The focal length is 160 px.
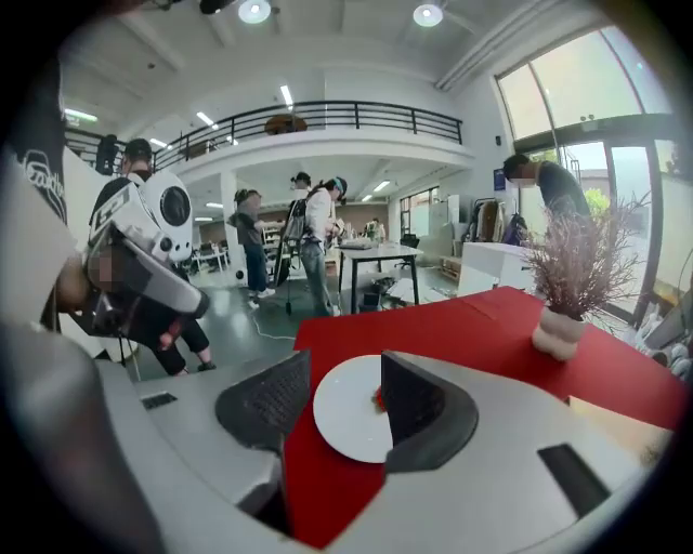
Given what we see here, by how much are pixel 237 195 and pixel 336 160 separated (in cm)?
216.6

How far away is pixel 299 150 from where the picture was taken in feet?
8.560

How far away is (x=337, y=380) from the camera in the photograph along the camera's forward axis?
0.685ft

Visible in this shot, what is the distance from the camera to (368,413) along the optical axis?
0.158 metres

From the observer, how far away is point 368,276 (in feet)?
8.045

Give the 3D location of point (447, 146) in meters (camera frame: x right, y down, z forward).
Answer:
(2.258, -2.910, 2.755)

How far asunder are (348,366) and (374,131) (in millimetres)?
3844

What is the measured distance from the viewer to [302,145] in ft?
8.472

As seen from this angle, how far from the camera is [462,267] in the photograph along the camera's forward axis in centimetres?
174.2

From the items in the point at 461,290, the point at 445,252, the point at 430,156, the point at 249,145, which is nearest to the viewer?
the point at 461,290

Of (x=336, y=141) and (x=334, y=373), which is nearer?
(x=334, y=373)

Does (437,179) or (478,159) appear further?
(437,179)

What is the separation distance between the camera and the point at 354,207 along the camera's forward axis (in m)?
5.135

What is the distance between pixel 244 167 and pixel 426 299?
398.9 centimetres

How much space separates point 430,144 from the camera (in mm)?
2735

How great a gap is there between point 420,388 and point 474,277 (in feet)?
7.455

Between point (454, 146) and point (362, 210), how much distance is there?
321.5 cm

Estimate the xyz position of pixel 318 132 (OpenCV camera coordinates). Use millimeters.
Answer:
(-538, -2713, 2481)

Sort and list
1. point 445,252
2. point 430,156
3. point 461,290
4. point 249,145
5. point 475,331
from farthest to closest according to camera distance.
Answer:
point 445,252
point 430,156
point 249,145
point 461,290
point 475,331

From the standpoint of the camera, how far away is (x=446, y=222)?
12.240ft

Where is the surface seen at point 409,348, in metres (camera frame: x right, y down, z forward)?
(0.112, 0.131, 0.267)

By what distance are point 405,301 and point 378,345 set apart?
1.652 metres

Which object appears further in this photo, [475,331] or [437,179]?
[437,179]
